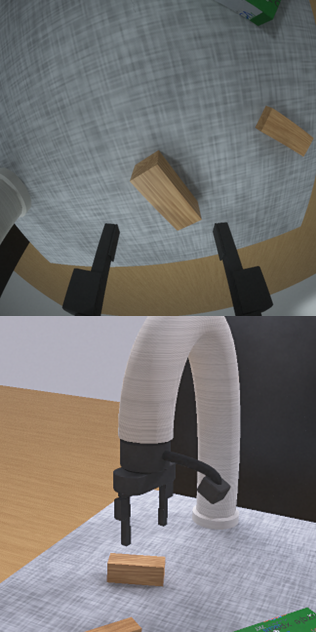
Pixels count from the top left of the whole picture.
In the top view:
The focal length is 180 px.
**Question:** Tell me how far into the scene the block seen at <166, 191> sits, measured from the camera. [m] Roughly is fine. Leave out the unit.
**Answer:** 0.17

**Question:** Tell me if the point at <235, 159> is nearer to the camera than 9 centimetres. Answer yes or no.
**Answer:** No.

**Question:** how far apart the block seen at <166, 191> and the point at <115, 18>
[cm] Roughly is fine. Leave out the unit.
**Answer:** 18

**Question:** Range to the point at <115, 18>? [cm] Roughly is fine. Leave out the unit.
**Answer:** 13

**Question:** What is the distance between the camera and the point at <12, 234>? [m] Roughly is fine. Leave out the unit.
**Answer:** 0.37

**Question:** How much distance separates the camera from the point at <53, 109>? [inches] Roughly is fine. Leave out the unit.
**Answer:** 7

